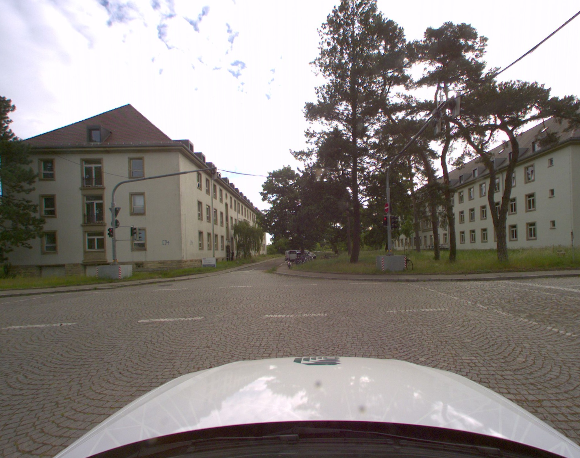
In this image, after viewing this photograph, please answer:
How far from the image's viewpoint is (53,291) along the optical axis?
15.5 metres

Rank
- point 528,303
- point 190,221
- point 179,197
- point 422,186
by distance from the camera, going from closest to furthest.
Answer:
point 528,303, point 422,186, point 179,197, point 190,221

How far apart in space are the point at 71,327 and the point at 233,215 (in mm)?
43760

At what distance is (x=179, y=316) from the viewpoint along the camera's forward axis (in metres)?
7.03

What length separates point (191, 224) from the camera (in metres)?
31.2

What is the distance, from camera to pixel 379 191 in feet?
64.4

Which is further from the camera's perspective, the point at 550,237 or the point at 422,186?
the point at 550,237

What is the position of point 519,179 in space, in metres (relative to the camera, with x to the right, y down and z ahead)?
(29.54, -6.31, 34.28)

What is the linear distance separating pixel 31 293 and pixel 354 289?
1589cm

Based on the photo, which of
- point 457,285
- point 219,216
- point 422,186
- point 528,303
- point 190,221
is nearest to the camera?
point 528,303

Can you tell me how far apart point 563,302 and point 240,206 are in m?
53.3

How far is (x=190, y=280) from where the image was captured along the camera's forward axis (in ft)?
62.9

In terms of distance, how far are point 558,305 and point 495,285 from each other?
3.91m

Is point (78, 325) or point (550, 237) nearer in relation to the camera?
point (78, 325)

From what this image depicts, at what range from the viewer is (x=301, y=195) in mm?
23037

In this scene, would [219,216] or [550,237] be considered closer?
[550,237]

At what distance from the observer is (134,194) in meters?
28.9

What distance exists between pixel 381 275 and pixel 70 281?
18138mm

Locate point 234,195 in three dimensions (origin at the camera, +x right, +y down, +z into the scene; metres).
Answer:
(-9.57, -5.71, 50.76)

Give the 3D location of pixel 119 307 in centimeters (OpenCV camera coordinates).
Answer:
(-513, 237, 880)

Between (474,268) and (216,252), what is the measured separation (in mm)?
32060

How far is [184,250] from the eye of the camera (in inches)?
1135

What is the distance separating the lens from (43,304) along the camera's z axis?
10282 millimetres
